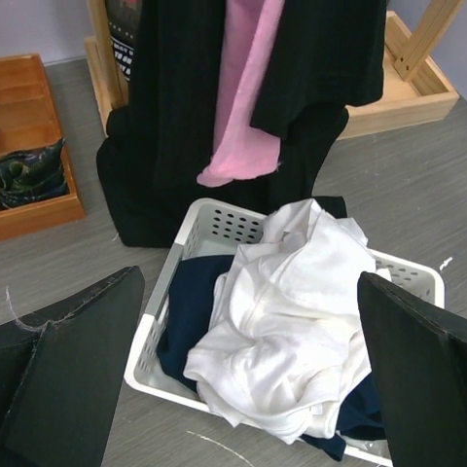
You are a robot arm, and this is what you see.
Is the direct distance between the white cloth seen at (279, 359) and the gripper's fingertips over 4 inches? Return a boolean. true
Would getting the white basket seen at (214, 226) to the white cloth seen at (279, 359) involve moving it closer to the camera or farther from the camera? closer
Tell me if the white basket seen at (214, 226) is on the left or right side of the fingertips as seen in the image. left
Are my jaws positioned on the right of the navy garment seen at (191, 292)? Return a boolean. true
